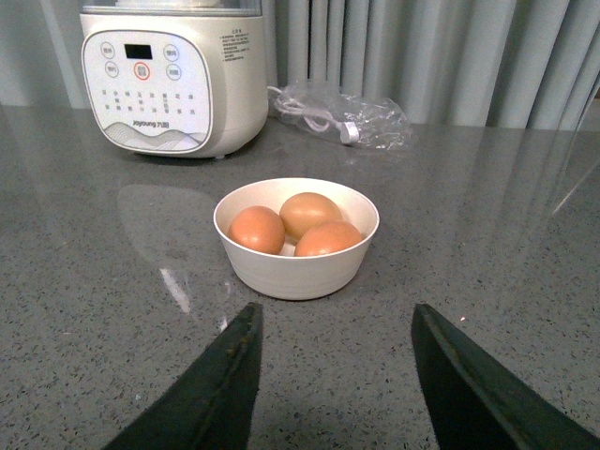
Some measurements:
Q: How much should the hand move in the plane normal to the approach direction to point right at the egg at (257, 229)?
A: 39mm left and 63mm down
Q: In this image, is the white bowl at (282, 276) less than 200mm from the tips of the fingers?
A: yes
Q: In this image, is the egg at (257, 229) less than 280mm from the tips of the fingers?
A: yes
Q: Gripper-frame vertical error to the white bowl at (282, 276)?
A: 73mm down
